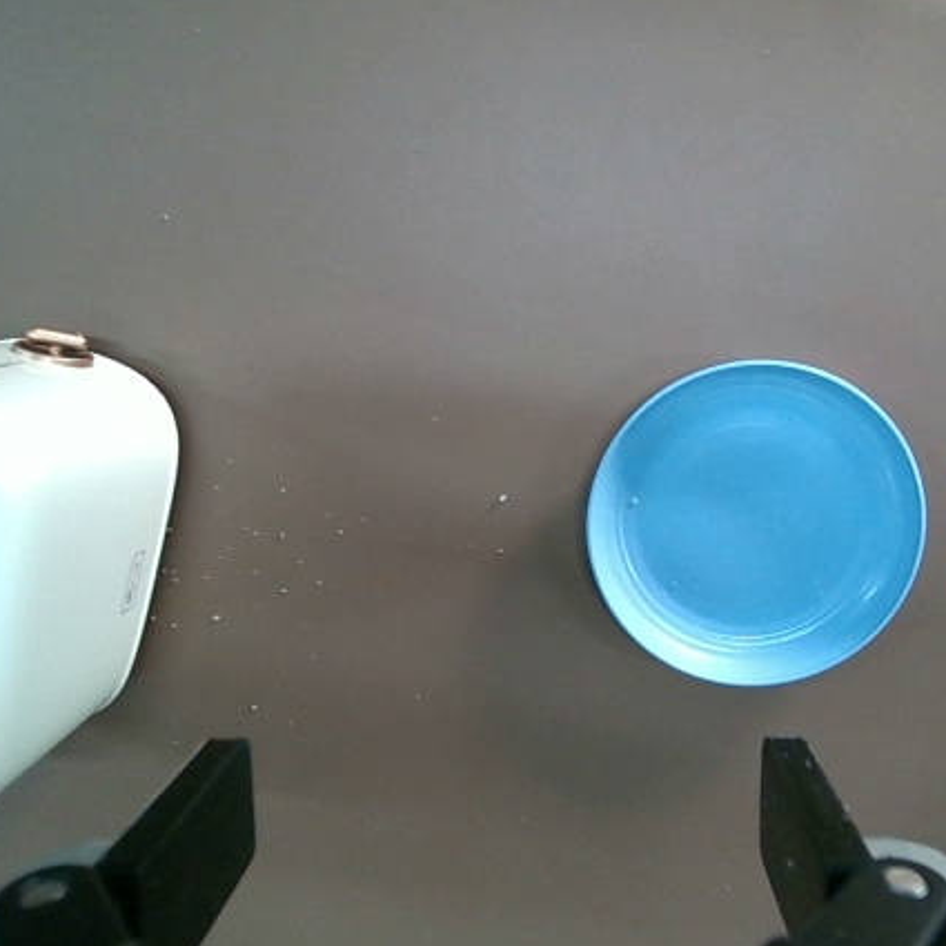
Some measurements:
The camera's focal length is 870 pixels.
Input: Checking alignment with the blue plate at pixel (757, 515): does the arm go left or right?
A) right
B) left
Output: A)
Input: What's the horizontal offset of the white toaster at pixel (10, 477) from the tool tip in this view?
A) right by 229 mm
B) left by 229 mm
Output: B)
Input: Camera-to-white toaster range?
A) 556 mm
B) 839 mm
C) 1264 mm
D) 369 mm
Output: D)
Input: In the camera on the hand, the white toaster is how much up or down from the gripper center line?
A) up by 23 mm
B) down by 23 mm
Output: A)
Input: What's the along-axis gap between the gripper tips and the blue plate?
A) 794 mm
B) 362 mm
C) 165 mm
D) 1742 mm
Output: B)
